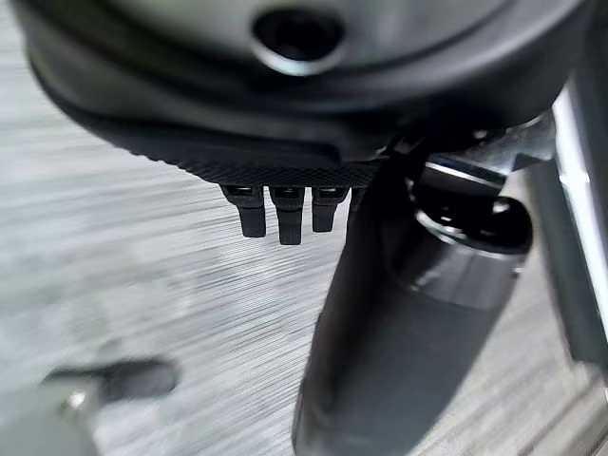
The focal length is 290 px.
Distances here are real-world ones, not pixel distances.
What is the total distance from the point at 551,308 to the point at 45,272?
1369mm

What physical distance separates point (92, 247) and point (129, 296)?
0.102 meters

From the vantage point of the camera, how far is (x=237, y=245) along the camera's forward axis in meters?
0.581

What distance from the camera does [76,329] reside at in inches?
18.17

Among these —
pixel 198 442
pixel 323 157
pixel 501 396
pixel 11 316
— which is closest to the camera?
pixel 323 157

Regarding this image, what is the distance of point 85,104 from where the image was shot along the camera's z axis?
5.5 cm

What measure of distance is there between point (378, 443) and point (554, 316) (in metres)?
1.247

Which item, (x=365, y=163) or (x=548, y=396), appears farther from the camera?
(x=548, y=396)

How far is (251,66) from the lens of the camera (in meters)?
0.047

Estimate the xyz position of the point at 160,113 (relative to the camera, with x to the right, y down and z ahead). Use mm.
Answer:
(-30, -24, 55)

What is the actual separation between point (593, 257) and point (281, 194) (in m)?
1.095

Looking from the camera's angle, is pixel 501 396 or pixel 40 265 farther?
pixel 501 396

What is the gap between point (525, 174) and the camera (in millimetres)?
991

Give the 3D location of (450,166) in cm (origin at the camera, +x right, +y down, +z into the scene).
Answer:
(2.5, -1.4, 5.5)

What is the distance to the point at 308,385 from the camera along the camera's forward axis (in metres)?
0.080

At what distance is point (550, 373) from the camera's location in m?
0.965

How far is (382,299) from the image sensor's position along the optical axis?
0.058 meters

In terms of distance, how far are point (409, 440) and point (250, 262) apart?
54.2 cm

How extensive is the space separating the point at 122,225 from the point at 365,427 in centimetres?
56.7

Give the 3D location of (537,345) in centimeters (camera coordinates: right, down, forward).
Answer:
(71.8, 35.0, 95.0)

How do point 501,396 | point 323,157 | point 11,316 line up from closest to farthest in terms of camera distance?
point 323,157 < point 11,316 < point 501,396

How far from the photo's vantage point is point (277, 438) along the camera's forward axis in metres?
0.577

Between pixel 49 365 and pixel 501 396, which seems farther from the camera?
pixel 501 396
